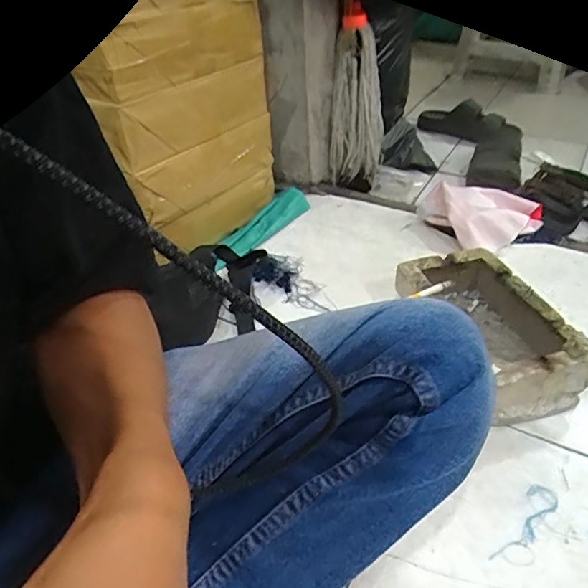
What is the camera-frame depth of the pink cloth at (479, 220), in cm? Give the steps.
Opposite edges: (417, 206), (541, 226)
Physical span parallel to the image plane ≈ 21.5 cm
Span in pixels = √((541 − 417)² + (226 − 206)²) = 126 px
Focal length ≈ 510 px
Depth = focal length × physical span ÷ span in pixels = 510 × 21.5 ÷ 126 = 87.0 cm
